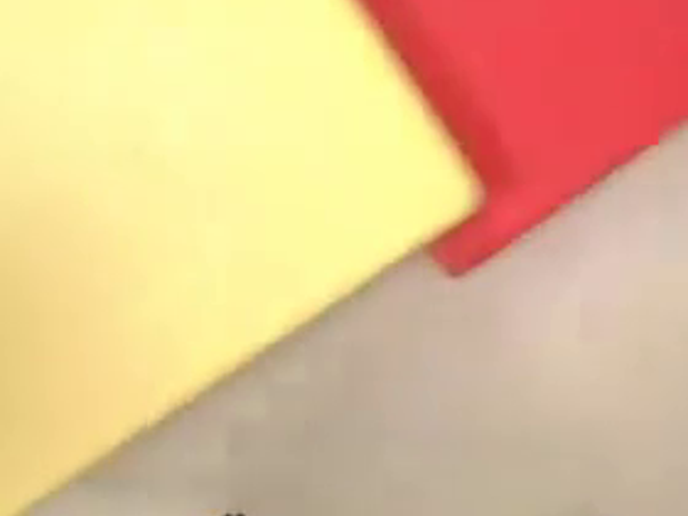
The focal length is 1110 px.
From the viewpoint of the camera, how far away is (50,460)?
4.98 inches

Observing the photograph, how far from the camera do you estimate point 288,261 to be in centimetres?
12.4

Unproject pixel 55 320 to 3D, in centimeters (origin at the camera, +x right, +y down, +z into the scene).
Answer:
(-3.3, 0.7, 12.5)

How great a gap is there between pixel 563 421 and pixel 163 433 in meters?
0.05

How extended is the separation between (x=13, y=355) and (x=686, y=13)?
8.3 cm

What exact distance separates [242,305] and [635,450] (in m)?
0.05

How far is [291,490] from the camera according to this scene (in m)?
0.13

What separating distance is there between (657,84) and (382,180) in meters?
0.03

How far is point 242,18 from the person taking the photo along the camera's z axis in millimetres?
122

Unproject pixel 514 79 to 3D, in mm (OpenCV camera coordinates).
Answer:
(18, -19, 124)

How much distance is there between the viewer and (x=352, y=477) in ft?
0.43

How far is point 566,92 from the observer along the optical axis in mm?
125

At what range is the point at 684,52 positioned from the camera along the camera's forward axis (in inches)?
4.90

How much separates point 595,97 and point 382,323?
3.4 centimetres

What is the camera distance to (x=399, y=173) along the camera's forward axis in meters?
0.12

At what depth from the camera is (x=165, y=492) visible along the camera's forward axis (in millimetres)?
133

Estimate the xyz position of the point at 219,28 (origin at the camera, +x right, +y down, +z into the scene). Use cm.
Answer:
(-1.3, -2.4, 12.2)

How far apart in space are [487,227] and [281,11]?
33mm
